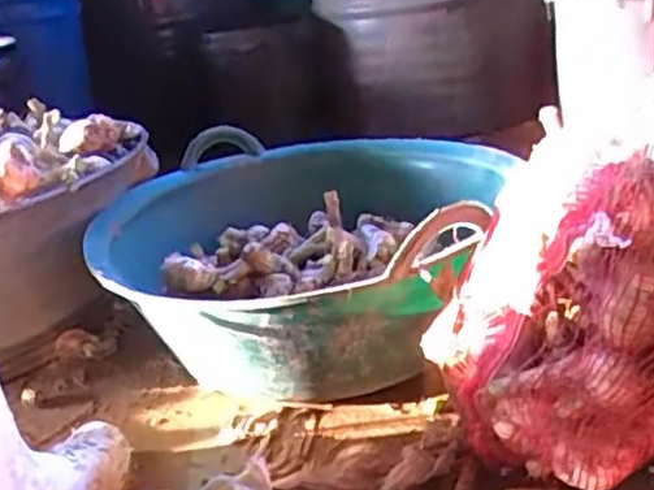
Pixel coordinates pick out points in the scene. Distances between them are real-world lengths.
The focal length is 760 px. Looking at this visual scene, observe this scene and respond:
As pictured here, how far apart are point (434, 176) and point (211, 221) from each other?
0.322 metres

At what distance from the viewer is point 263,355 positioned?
758 mm

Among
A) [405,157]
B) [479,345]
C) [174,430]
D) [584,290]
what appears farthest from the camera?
[405,157]

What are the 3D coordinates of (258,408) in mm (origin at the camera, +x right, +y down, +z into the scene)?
(-77, 182, 845)

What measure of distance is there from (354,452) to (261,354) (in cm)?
13.1

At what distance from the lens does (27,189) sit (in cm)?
86.5

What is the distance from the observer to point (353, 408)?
2.687 feet

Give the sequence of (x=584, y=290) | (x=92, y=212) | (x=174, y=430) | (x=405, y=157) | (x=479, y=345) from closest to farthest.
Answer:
(x=584, y=290)
(x=479, y=345)
(x=174, y=430)
(x=92, y=212)
(x=405, y=157)

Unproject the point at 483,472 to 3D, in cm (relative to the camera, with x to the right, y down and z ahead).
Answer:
(14.0, 20.5, 69.1)

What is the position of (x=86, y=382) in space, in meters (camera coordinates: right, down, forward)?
(-0.294, 0.168, 0.921)

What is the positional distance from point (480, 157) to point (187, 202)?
0.409 metres

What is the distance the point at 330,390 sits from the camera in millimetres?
813

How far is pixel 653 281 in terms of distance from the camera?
0.486 metres

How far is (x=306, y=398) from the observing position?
0.816 meters

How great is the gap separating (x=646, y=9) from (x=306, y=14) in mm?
900

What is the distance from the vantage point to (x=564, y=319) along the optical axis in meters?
0.578

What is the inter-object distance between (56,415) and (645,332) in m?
0.641

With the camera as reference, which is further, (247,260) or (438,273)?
(247,260)

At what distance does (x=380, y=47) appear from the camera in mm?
1762

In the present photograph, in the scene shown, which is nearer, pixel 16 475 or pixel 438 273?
pixel 16 475

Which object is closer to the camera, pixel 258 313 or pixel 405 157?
pixel 258 313

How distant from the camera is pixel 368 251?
965 mm

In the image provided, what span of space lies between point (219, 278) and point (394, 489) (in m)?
0.344
